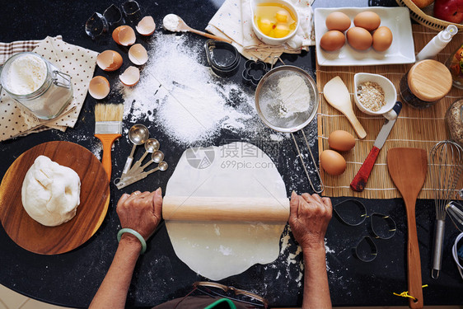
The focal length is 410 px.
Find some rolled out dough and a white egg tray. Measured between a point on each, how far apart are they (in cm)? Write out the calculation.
Rolled out dough: pixel (226, 236), depth: about 82.9 cm
White egg tray: pixel (370, 54), depth: about 87.0 cm
Gap in the image plane: about 48.5 cm
Depth gap = 87.0 - 82.9 = 4.1 cm
Straight-line distance = sqrt(gap in the image plane^2 + depth gap^2) = sqrt(48.5^2 + 4.1^2) = 48.7 cm
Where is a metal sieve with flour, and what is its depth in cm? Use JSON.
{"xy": [288, 105], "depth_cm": 85.3}
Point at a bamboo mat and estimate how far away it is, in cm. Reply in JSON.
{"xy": [400, 133], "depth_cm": 86.2}
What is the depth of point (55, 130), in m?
0.862
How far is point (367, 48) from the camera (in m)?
0.858
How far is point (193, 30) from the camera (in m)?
0.889
